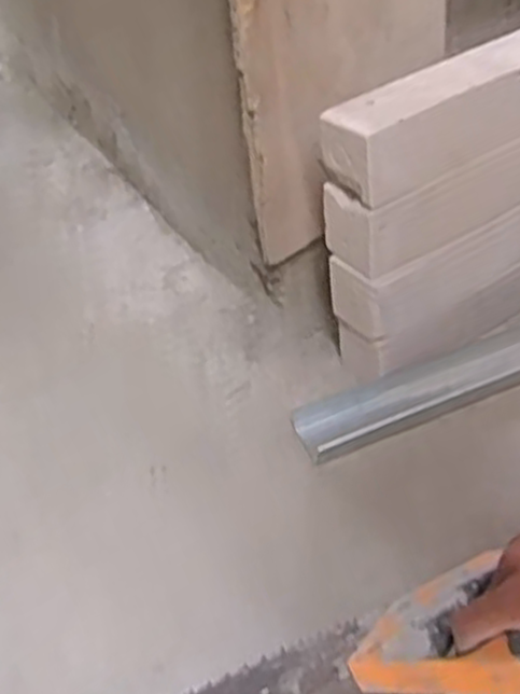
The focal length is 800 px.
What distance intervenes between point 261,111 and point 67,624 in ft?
2.23

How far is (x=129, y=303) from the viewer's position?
1.43 meters

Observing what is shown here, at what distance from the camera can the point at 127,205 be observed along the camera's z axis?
1670 millimetres

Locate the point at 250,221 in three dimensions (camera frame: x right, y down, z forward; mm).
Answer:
(-12, -191, 1235)

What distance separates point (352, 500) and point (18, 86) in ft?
5.40

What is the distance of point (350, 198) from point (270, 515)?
42.5cm

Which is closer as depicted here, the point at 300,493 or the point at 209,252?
the point at 300,493

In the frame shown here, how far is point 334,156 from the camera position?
3.251 feet

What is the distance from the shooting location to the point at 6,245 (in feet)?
5.34

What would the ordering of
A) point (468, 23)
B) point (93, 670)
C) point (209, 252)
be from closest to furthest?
point (93, 670) < point (209, 252) < point (468, 23)

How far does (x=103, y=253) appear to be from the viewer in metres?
1.56

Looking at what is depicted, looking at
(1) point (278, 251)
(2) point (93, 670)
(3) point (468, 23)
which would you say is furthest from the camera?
(3) point (468, 23)

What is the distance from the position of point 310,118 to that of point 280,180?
9.3cm

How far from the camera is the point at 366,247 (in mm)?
1034

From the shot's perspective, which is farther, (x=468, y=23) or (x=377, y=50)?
(x=468, y=23)

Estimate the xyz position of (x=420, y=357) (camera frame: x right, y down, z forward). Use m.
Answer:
(0.241, 0.017, 1.175)

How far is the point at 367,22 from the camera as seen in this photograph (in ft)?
3.54

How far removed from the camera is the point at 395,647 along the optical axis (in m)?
0.46

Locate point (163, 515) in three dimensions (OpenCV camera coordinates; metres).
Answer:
(-0.127, 0.226, 1.064)

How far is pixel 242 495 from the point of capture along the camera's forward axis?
1077 mm

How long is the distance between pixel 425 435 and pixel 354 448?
0.11 m

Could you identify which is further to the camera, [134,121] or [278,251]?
[134,121]

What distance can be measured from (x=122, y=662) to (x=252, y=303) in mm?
647
